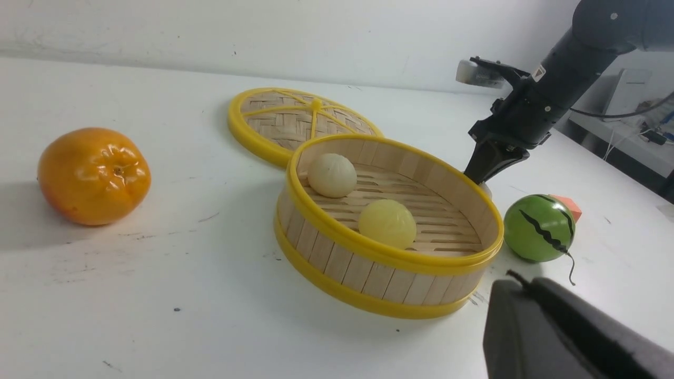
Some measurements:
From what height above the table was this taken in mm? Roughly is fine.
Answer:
285
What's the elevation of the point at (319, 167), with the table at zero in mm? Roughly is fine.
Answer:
58
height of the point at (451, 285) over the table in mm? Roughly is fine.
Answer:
37
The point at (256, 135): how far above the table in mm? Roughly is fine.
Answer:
19
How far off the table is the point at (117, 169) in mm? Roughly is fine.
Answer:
57
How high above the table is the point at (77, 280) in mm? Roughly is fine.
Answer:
0
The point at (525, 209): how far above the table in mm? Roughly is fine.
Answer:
59
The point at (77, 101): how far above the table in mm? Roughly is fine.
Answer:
0
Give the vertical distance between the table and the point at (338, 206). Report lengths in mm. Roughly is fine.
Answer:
32
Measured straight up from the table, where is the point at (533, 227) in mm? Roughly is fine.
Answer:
50
